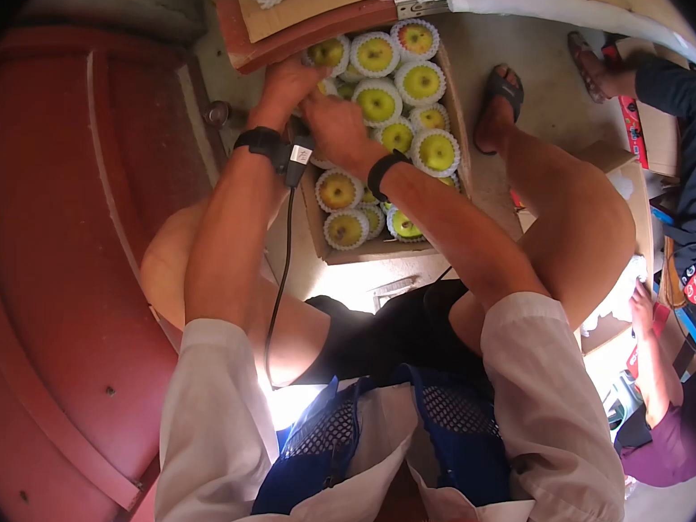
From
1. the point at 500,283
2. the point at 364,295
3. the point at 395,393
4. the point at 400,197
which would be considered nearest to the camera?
the point at 500,283

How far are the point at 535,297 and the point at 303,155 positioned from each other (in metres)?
0.298

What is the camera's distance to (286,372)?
0.381m

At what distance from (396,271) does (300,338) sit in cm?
40.3

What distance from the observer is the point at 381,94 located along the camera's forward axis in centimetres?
37.0

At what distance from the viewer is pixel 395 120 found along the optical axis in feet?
1.339

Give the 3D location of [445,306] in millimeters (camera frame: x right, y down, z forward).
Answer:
(154, 71, 415)

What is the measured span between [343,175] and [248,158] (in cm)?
21.8

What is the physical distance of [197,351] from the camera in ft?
0.664

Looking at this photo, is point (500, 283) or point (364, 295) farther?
point (364, 295)

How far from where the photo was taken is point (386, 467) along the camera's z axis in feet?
0.490

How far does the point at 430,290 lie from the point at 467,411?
0.826 feet

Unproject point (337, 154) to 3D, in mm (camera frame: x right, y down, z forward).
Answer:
(-15, -149, 367)

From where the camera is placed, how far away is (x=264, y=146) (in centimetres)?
28.5

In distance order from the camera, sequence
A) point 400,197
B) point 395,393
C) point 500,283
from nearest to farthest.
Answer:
point 500,283
point 395,393
point 400,197

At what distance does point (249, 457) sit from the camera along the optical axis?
0.181 metres

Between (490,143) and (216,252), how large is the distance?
1.872ft

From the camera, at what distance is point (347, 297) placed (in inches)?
29.31

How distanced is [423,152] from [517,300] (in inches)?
10.88

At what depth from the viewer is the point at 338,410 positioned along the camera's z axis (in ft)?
0.833

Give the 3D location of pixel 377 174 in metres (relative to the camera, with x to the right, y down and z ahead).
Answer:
(0.037, -0.110, 0.339)

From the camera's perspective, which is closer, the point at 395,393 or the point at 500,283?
the point at 500,283
